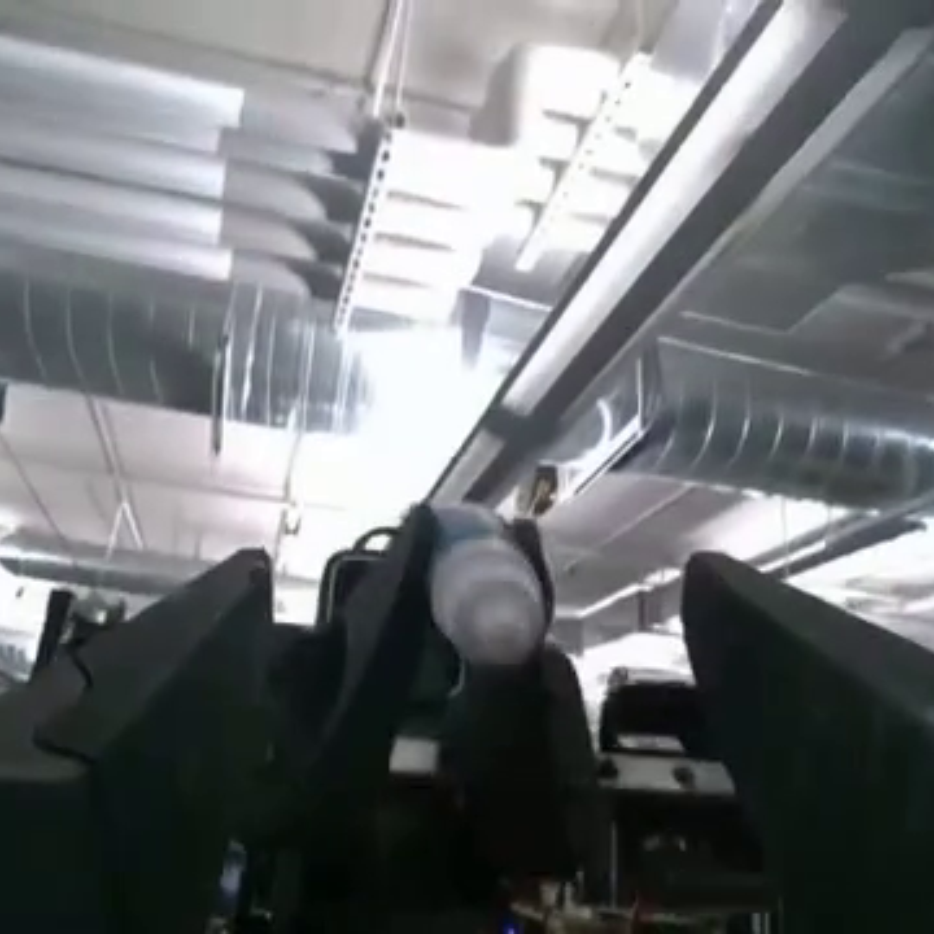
Along where the gripper points, the separation between its tips and the bottle located at x=486, y=585 is 3 cm.
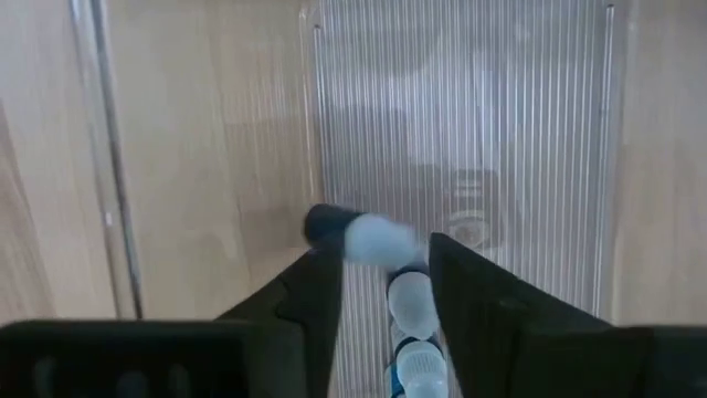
Along where the gripper points, the separation between its tips and the white-capped food coloring bottle located at x=365, y=237 is 2 cm.
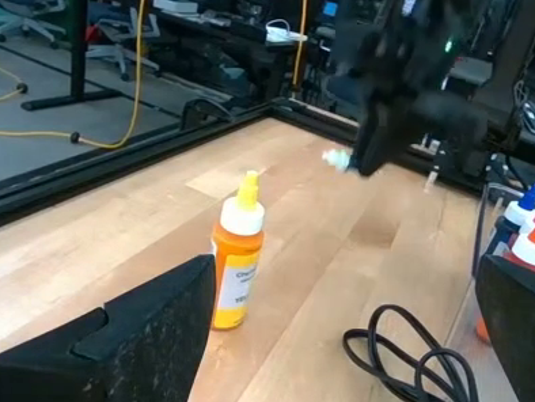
Along where the gripper points, the separation between its tips and the orange bottle located at x=238, y=254 is 17 cm.
